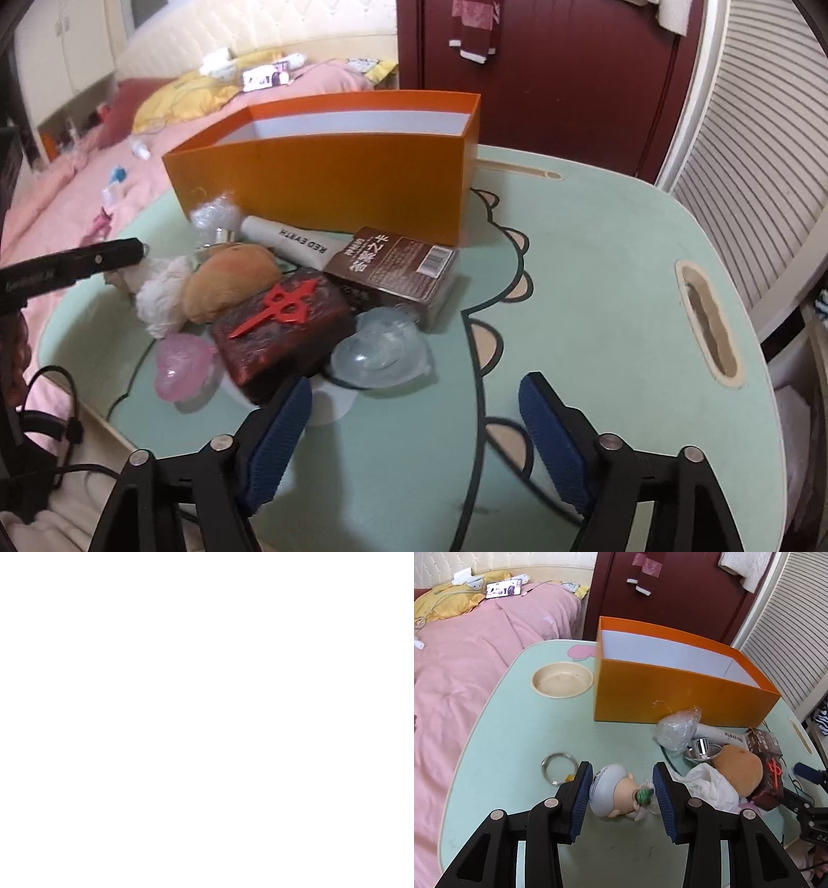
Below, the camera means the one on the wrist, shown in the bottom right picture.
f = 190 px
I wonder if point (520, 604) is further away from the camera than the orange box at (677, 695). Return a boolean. true
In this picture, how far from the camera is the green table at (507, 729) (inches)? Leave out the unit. 6.0
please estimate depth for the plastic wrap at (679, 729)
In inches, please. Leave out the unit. 6.0
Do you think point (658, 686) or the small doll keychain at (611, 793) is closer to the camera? small doll keychain at (611, 793)
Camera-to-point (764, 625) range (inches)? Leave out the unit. 25.3
